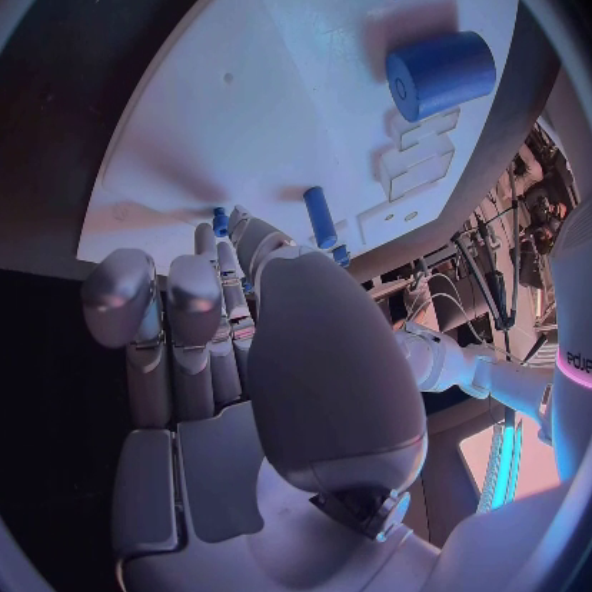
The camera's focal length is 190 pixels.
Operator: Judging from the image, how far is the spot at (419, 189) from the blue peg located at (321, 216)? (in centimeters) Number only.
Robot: 16.1
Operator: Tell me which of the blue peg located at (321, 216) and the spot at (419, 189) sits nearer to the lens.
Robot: blue peg located at (321, 216)
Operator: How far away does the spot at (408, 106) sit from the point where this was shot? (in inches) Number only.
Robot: 3.0
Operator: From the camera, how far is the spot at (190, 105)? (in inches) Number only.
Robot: 2.6
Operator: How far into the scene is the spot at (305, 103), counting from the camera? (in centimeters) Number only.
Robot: 9.0
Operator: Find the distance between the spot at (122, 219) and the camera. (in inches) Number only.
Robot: 4.3
